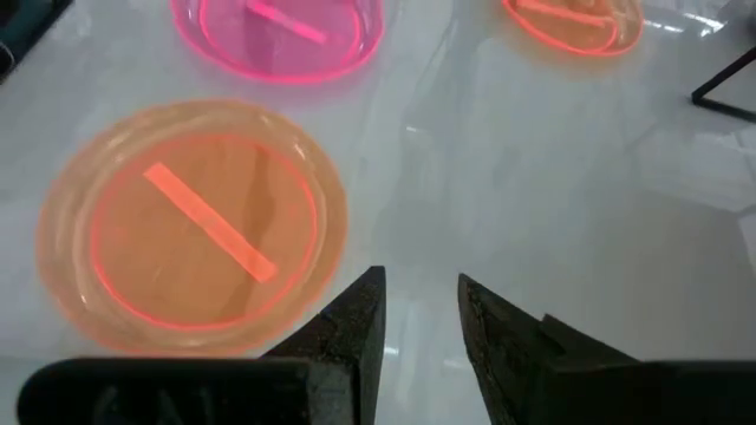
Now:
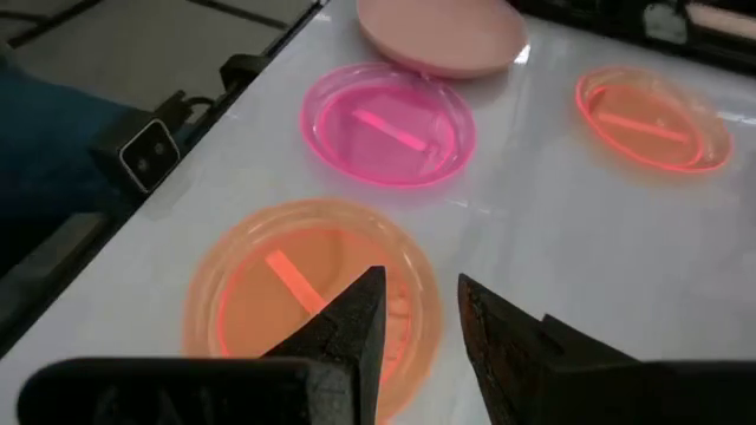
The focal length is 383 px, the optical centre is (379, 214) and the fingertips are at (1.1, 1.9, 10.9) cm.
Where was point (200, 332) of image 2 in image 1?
[65, 259]
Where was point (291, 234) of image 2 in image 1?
[171, 142]
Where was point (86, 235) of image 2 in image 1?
out of view
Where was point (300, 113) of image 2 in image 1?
[173, 3]
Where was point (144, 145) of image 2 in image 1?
out of view
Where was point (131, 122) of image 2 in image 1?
out of view
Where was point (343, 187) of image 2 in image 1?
[230, 84]
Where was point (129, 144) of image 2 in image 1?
out of view
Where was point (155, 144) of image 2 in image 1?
out of view
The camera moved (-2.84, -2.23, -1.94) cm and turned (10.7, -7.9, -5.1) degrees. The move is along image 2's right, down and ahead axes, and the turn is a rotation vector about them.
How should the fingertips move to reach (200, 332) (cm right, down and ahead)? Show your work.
In image 1: (65, 259)
Lens distortion: small
Without the rotation = (65, 259) rotated by (-10.7, 7.9, 5.1) degrees = (131, 301)
Parallax in x = 131 - 200 = -69 px
Pixels from centre = 131 - 379 = -248 px
Depth = (focal length · move right - pixels from centre · move ahead) / parallax = (383 · (-2.84) - (-248) · (-1.94)) / (-69) = (-1087.72 - 481.12) / (-69) = -1568.84 / (-69) = 22.7 cm
Right of the camera = (x - centre x) · depth / focal length = (200 - 379) · 22.7 / 383 = -10.6 cm
Down from the camera = (y - centre y) · depth / focal length = (332 - 214) · 22.7 / 383 = 7.0 cm
From the fingertips = (right, down, depth) - fingertips = (-10.6, 7.0, 22.7) - (1.1, 1.9, 10.9) = (-11.7, 5.1, 11.8) cm
Between the fingers? no
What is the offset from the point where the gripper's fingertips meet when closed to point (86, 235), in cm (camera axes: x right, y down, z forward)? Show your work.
In image 1: out of view, so can't triangulate
Depth ≈ 25.4 cm
Right of the camera ≈ -19.7 cm
Down from the camera ≈ 1.4 cm
From the fingertips = (right, down, depth) - fingertips = (-19.7, 1.4, 25.4) - (1.1, 1.9, 10.9) = (-20.8, -0.5, 14.5) cm
Between the fingers? no
